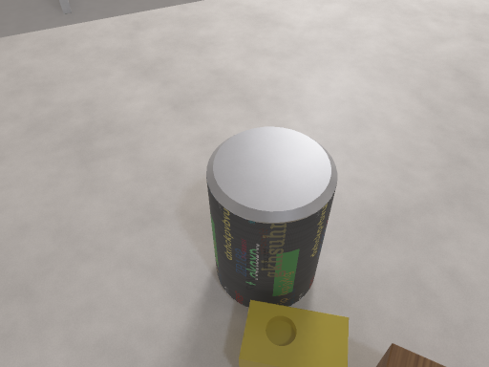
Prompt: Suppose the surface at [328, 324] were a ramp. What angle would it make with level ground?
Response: roughly 0°

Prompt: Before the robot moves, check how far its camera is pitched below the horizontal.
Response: roughly 48°

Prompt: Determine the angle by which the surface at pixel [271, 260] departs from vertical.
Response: roughly 0°

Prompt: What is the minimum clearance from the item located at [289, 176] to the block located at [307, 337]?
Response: roughly 0.8 cm

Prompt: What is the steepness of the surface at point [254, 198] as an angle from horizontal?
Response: roughly 0°

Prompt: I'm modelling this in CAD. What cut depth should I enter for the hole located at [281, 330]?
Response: roughly 0.7 cm

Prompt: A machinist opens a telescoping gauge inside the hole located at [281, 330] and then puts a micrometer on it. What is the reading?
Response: roughly 1.8 cm

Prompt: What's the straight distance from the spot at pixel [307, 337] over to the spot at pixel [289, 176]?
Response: roughly 9.6 cm

